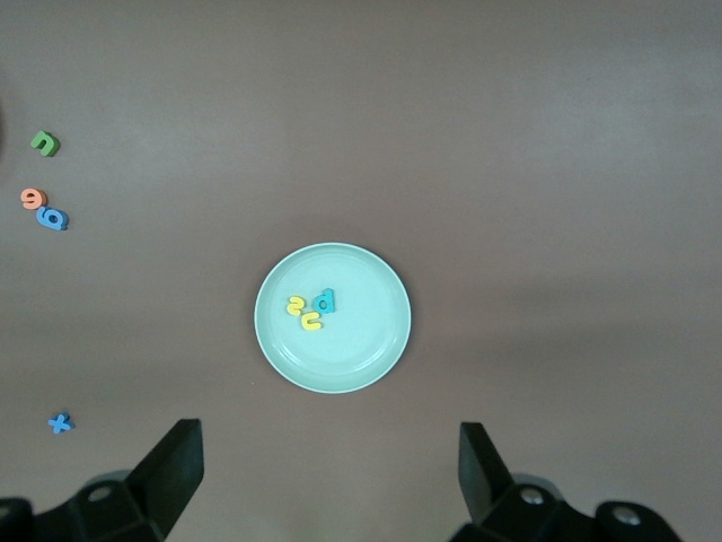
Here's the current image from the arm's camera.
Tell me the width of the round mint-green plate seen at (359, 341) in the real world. 20 cm
